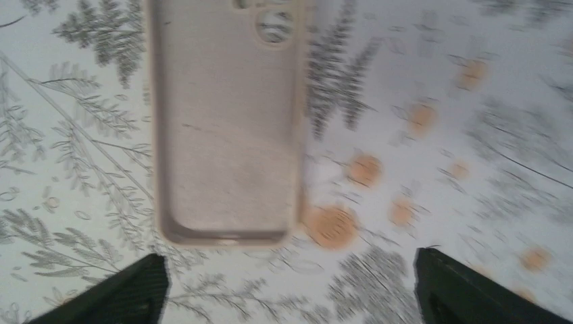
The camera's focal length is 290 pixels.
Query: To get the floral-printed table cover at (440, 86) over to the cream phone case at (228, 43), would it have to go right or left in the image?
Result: Left.
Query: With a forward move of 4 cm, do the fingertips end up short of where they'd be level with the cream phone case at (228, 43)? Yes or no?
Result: Yes.
